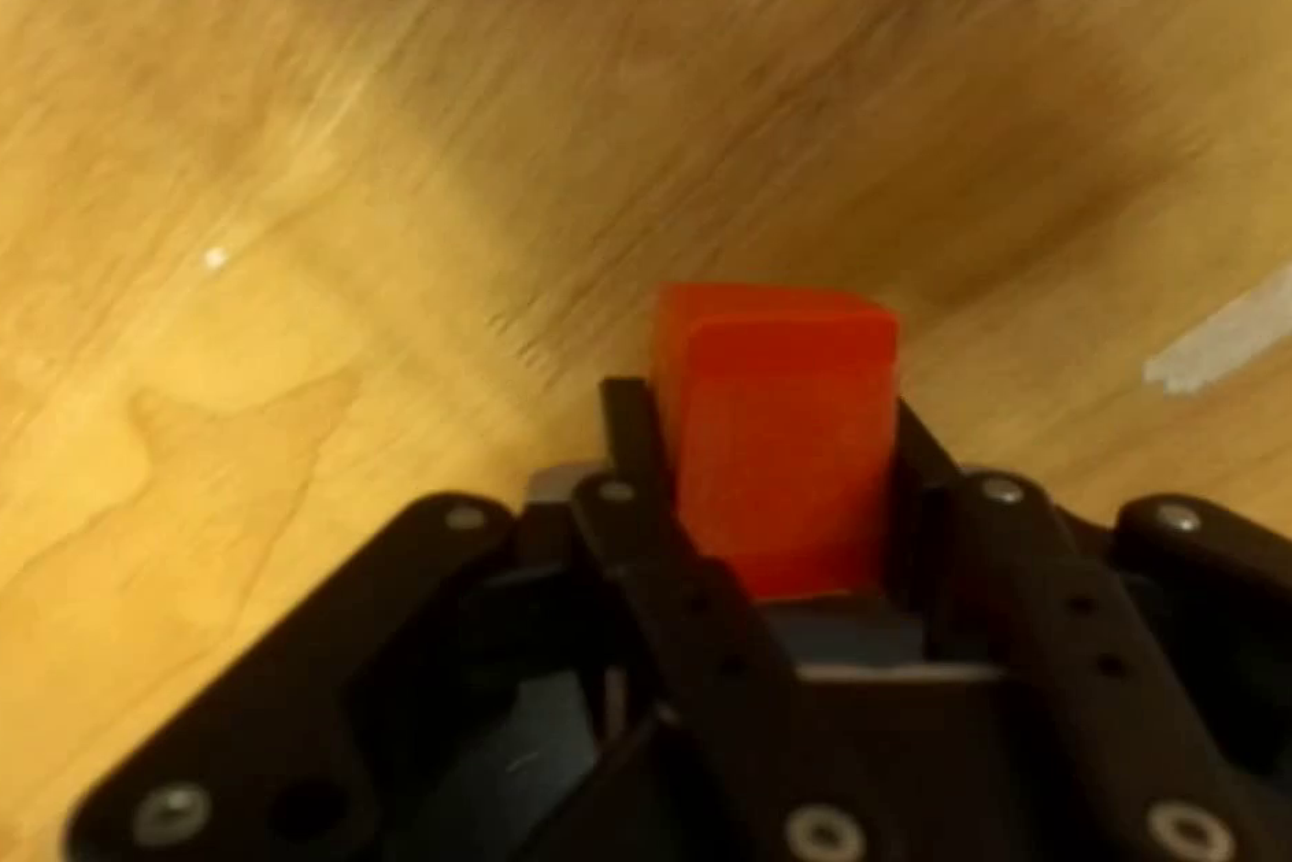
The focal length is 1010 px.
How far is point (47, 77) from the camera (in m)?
0.223
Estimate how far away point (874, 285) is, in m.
0.210
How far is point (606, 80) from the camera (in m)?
0.203
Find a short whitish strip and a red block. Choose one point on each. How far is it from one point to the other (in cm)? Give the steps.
Short whitish strip: pixel (1255, 317), depth ≈ 20.0 cm
Red block: pixel (791, 451), depth ≈ 14.1 cm
Difference in the image plane ≈ 10.7 cm
Depth difference = 20.0 − 14.1 = 5.9 cm
Distance = √(difference in the image plane² + depth difference²) = √(10.7² + 5.9²) = 12.2 cm
